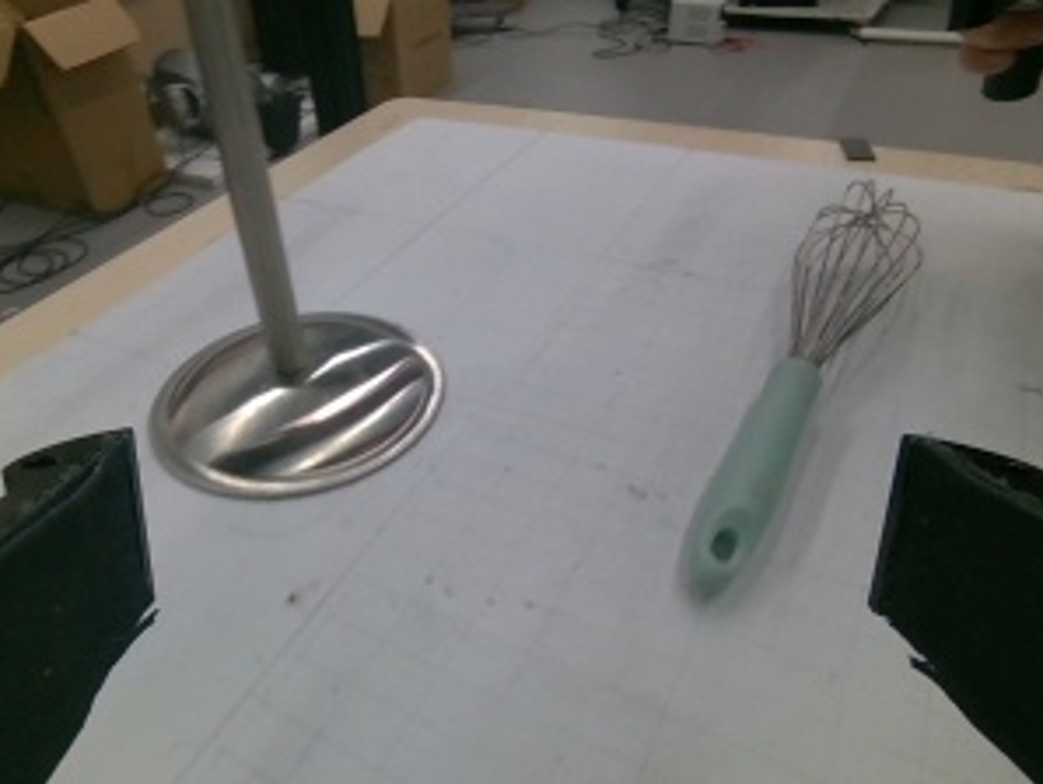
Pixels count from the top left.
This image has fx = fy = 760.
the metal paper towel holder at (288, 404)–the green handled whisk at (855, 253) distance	352 mm
